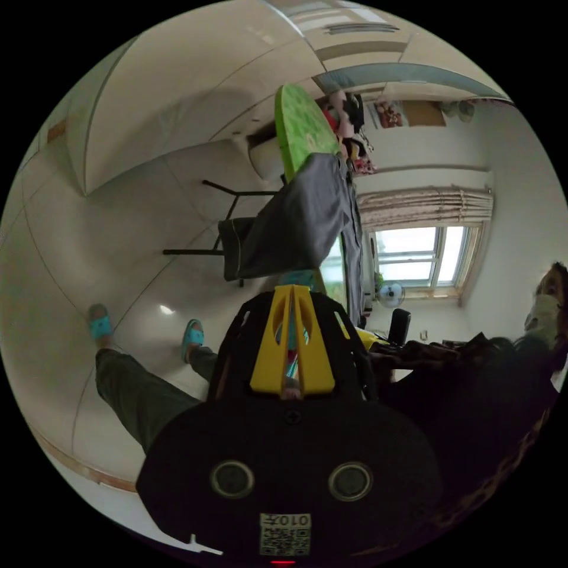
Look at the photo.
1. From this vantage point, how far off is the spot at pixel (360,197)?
Estimated at 2.20 m.
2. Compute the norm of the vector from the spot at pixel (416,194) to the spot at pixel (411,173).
0.34 m
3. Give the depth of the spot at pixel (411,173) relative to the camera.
The camera is 1.66 m from the spot at pixel (411,173).
